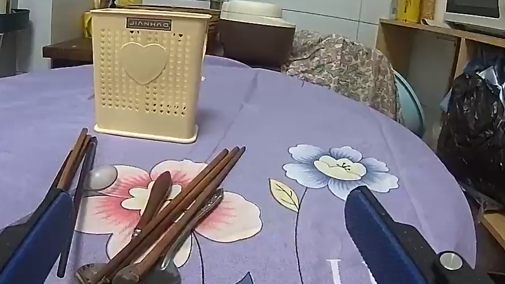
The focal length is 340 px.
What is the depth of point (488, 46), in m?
0.688
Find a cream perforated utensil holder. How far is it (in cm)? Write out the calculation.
Location: (148, 54)
Endpoints: (94, 68), (200, 78)
Span in pixels = √((200 - 94)² + (78 - 68)²) = 106 px
Actual span ≈ 13.1 cm
Distance from the camera = focal length × actual span / span in pixels = 340 × 13.1 / 106 = 42.0 cm
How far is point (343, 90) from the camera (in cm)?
98.2
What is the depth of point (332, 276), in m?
0.206
